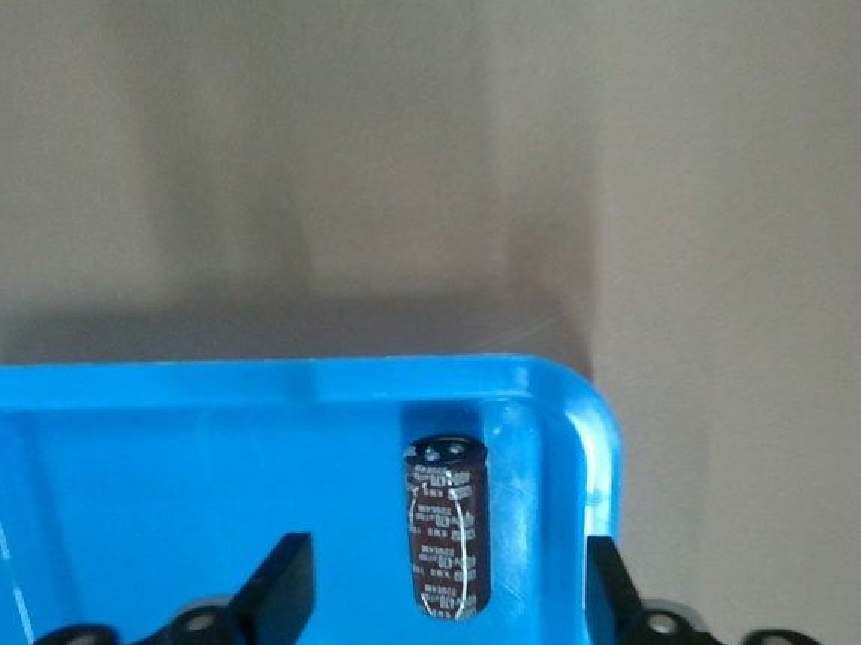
gripper aperture needed for the brown capacitor? Answer in a sentence.
I'd estimate 1.1 in.

how long the brown capacitor in real life
Answer in a sentence.
It's about 2.6 in long.

Report the depth value at the blue tray. Tell me briefly.
7.2 in, roughly.

